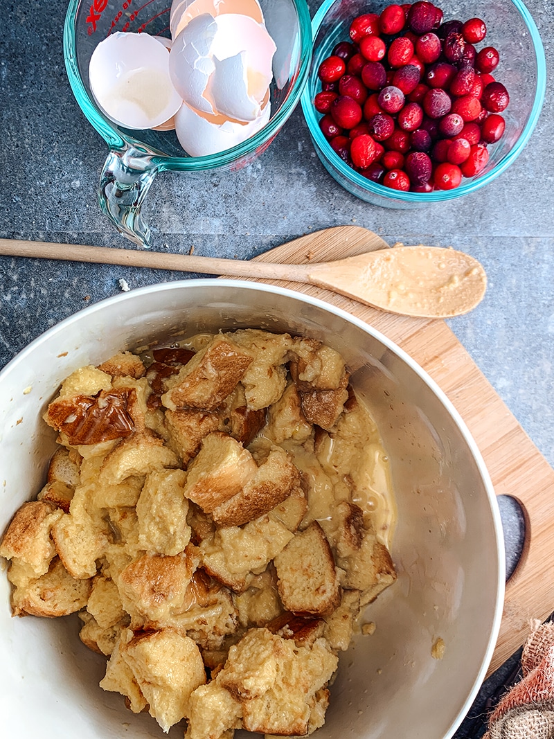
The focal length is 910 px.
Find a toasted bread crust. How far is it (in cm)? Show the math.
Pixel: (208, 377)
Edge pixels: (166, 407), (243, 351)
Size in the image = √((243 − 166)² + (407 − 351)²) = 95 px
Actual size ≈ 4.4 cm
Depth = focal length × actual size / size in the image = 910 × 4.4 / 95 = 42.1 cm
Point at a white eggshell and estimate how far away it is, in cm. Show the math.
Pixel: (223, 65)
Edge pixels: (191, 20), (258, 116)
Size in the image = √((258 − 191)² + (116 − 20)²) = 117 px
Actual size ≈ 5.0 cm
Depth = focal length × actual size / size in the image = 910 × 5.0 / 117 = 38.9 cm
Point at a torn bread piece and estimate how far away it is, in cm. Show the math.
Pixel: (164, 671)
Edge pixels: (148, 631), (183, 717)
Size in the image = √((183 − 148)² + (717 − 631)²) = 93 px
Actual size ≈ 4.1 cm
Depth = focal length × actual size / size in the image = 910 × 4.1 / 93 = 40.1 cm
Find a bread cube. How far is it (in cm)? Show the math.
Pixel: (308, 573)
Edge pixels: (305, 529), (310, 613)
Size in the image = √((310 − 305)² + (613 − 529)²) = 84 px
Actual size ≈ 4.0 cm
Depth = focal length × actual size / size in the image = 910 × 4.0 / 84 = 43.3 cm
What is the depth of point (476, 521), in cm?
39.7
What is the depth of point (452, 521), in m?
0.42
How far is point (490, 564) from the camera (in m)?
0.39
